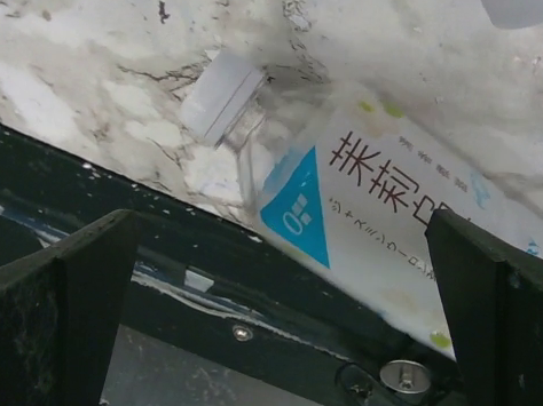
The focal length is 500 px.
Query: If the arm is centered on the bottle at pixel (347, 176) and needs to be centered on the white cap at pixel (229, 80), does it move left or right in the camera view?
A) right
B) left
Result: B
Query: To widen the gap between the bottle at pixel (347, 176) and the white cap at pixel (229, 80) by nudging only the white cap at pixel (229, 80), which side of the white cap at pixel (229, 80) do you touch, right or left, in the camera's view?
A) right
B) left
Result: A
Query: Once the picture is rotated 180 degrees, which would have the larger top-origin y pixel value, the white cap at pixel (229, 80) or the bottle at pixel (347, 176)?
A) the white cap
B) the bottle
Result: A
